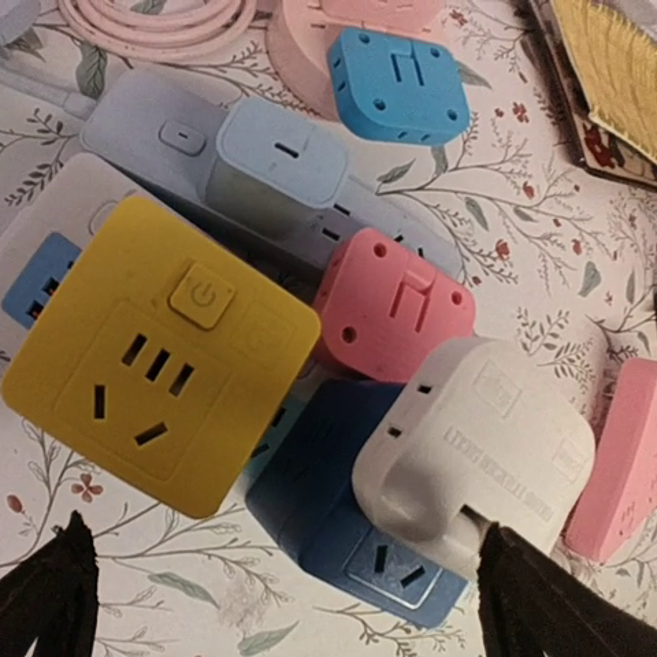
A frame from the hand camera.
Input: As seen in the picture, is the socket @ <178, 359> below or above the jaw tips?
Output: above
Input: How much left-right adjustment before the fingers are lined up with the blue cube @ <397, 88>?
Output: 4.8 cm right
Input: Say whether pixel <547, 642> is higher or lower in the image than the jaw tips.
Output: lower
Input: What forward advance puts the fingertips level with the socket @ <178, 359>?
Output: 2.8 cm
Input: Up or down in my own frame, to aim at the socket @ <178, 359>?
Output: up
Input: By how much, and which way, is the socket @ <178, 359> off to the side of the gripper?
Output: 2.5 cm left
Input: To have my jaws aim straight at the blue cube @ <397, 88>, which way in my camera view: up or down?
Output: up
